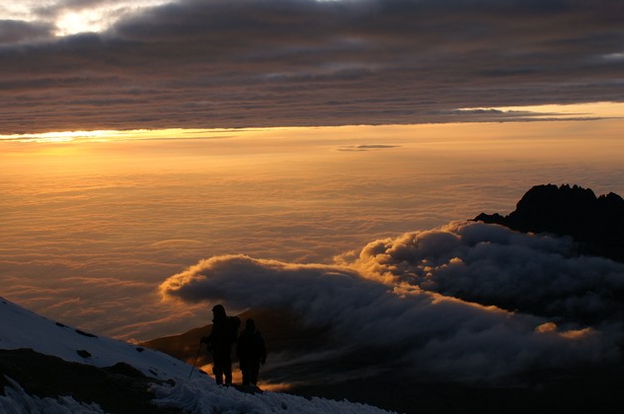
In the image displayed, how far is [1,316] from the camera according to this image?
32766 millimetres

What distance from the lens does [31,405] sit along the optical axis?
1112 centimetres

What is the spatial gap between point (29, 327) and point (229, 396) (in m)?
21.7

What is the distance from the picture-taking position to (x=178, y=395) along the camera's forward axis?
15.1 metres

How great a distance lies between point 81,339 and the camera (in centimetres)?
3403

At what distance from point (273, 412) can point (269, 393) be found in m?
2.77

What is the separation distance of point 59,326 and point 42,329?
304 centimetres

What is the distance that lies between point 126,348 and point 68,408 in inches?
974

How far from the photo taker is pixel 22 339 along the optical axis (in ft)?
94.6

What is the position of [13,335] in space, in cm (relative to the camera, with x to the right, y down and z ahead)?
(-1478, 636, 2881)

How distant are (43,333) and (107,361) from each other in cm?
541

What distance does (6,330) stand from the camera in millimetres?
29354

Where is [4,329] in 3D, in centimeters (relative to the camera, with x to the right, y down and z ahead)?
(-1559, 622, 2951)

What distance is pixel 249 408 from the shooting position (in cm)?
1493

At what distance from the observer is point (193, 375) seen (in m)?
26.4

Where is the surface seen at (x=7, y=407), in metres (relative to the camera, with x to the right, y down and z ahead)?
(-5.39, 3.55, 10.34)

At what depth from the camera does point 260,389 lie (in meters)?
20.3

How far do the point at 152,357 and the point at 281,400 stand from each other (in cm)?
1982
